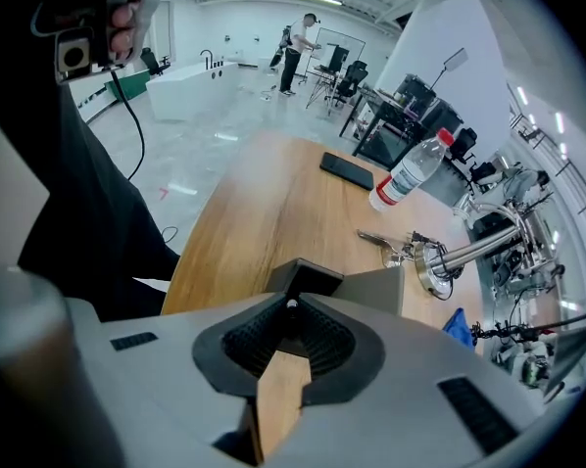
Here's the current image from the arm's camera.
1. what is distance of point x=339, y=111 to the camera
about 2465 mm
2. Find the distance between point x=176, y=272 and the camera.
about 191 mm
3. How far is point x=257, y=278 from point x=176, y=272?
about 127 mm
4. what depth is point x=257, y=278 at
about 218 mm
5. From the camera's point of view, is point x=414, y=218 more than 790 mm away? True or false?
false
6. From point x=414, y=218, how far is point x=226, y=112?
about 2668 mm
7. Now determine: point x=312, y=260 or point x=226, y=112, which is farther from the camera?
point x=226, y=112
